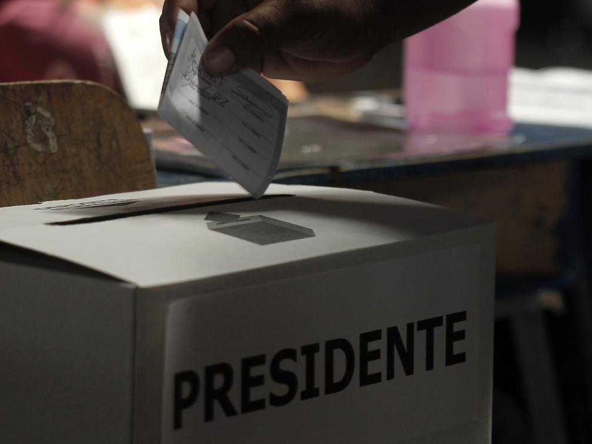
Operator: Say whether the ballot box slot seen at x=161, y=211 is located less than 200 centimeters from the camera that shot this. True or false?
Robot: True
Operator: Along the viewing direction, how far away is the point at x=241, y=301, in cm? Digits only.
Robot: 100
Operator: Tell me: the point at x=221, y=117 or the point at x=211, y=312, which is nearer the camera?
Robot: point at x=211, y=312
Operator: How far does the point at x=211, y=312 sit from the ballot box slot seen at x=161, y=211, in cm? Digits only.
Robot: 19
